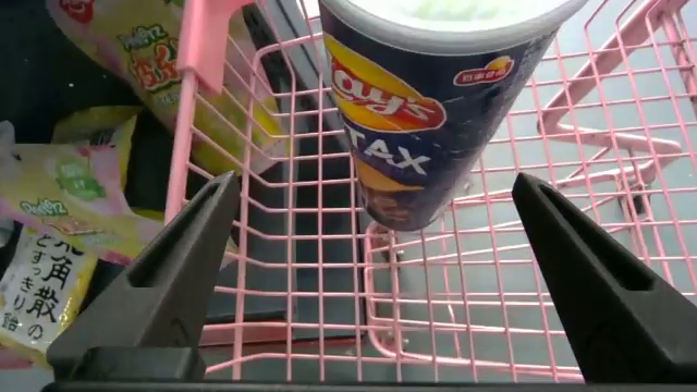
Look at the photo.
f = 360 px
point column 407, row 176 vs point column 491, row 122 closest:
point column 491, row 122
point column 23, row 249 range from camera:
43.1 centimeters
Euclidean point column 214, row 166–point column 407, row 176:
27.4 centimeters
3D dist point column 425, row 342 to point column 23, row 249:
67.7 centimeters
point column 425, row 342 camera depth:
75.0 centimeters
